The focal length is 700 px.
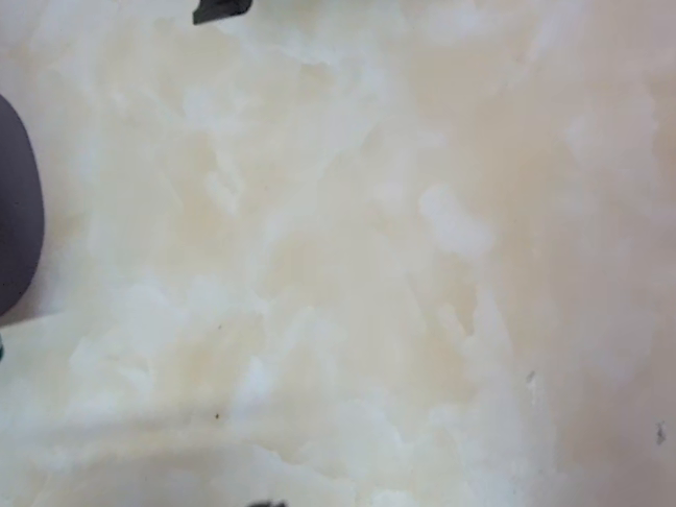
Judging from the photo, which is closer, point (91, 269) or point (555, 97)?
point (555, 97)

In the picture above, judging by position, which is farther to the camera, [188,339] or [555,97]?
[188,339]

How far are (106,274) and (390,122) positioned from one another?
11.5 centimetres

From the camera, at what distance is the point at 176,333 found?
26.2cm

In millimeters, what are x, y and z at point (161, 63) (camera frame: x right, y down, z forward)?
(-56, -61, 255)

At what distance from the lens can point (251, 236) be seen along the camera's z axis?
0.801ft

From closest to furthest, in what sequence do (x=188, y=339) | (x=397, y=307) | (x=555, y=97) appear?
(x=555, y=97)
(x=397, y=307)
(x=188, y=339)

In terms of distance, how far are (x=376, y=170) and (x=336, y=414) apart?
0.235 ft

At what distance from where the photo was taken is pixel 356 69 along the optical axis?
8.64 inches

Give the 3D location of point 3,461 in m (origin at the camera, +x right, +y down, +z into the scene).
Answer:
(-0.109, 0.064, 0.304)

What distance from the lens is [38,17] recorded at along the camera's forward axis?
0.914 feet

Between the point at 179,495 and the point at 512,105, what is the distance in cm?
16.4

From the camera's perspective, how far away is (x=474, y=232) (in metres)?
0.206

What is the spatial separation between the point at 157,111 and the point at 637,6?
16.2 centimetres

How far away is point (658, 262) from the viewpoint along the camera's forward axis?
0.589 ft

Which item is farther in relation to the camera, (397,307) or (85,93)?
(85,93)

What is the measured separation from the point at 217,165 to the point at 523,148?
103 millimetres

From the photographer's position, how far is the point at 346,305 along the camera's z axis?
0.229m

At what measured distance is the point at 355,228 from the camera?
225 mm

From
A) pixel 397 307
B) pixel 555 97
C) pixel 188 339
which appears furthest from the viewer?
pixel 188 339

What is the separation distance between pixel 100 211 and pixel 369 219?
0.100 metres

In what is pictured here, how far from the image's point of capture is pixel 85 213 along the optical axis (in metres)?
0.276

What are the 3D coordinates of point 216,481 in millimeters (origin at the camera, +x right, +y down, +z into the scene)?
(-34, 66, 260)
